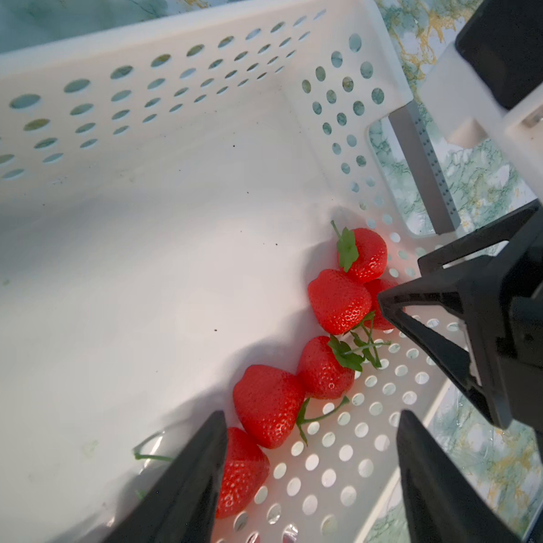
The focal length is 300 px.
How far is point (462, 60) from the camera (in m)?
0.104
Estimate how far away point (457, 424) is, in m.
0.326
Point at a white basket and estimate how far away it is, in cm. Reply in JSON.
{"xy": [78, 289], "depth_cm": 15.1}
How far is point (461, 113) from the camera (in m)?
0.110
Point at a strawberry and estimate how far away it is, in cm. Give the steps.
Pixel: (269, 394)
Opposite edges: (232, 394), (296, 416)
Size in the image = √((296 - 232)² + (416 - 394)²) = 68 px
Actual size ≈ 4.0 cm
Distance from the camera = focal length × actual size / size in the image = 300 × 4.0 / 68 = 17.6 cm
